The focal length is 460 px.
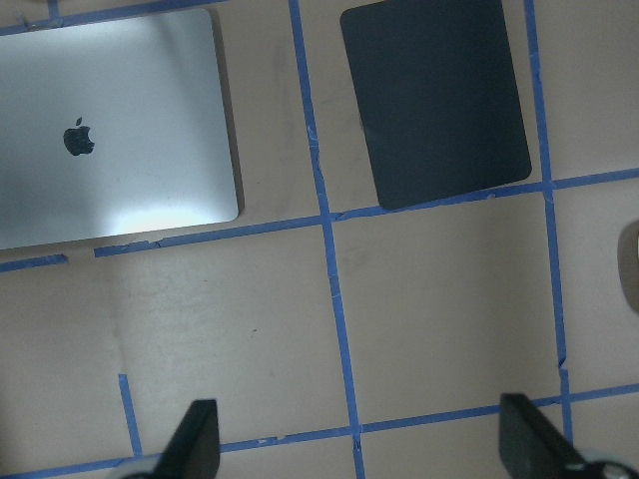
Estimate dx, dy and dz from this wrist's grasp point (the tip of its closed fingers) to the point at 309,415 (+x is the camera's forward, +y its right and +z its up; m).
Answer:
(0.356, -0.025, -0.137)

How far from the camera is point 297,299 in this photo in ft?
1.64

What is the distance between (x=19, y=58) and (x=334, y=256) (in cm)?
37.5

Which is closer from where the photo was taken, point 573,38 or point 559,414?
point 573,38

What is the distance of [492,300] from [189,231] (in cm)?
33.4

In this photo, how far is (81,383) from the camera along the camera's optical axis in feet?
1.66

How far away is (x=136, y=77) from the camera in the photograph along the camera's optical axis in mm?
465

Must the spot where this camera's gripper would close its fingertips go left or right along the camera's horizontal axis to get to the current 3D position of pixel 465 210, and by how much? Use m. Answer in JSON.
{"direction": "right", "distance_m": 0.141}

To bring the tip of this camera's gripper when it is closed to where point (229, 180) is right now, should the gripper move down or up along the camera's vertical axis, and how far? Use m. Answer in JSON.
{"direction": "up", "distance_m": 0.120}

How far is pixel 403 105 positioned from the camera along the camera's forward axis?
475 mm

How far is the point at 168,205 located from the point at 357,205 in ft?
0.65

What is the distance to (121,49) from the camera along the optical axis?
461 mm

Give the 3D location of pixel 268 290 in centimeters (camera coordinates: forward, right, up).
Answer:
(49.8, -5.7, -5.4)

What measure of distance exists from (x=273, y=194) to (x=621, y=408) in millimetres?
460

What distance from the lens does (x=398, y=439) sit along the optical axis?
0.52 meters

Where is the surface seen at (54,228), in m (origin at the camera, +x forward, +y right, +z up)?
(0.480, -0.276, 0.014)

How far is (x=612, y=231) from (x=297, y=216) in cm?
33.9

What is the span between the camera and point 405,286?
19.71 inches

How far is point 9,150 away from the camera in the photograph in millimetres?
471

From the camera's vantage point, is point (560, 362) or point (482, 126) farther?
point (560, 362)

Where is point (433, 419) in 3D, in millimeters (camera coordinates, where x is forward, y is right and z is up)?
(520, 127, -201)

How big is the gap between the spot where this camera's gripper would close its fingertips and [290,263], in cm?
33.9

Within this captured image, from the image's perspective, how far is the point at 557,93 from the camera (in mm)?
478

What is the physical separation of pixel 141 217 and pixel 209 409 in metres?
0.38

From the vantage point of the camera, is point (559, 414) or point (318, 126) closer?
point (318, 126)
